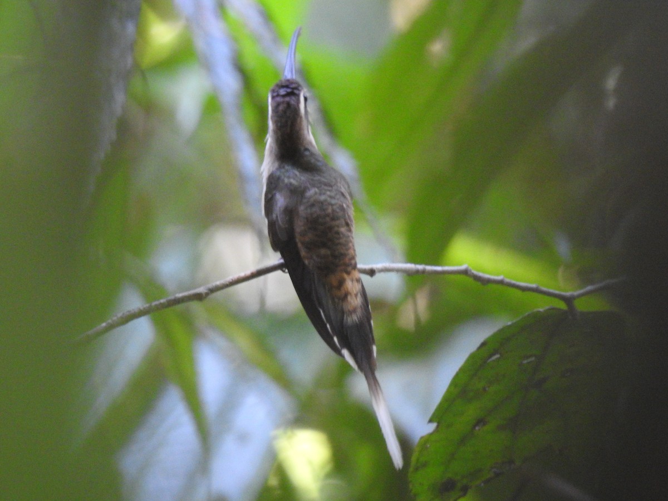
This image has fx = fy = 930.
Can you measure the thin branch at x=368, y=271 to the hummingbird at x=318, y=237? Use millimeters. about 25 mm
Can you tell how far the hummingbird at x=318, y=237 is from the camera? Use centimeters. about 30.6 cm
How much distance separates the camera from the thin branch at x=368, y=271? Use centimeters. about 32.0 cm
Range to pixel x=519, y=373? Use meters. about 0.327 m
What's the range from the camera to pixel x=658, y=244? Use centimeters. about 26.2 cm
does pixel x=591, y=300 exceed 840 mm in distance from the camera no
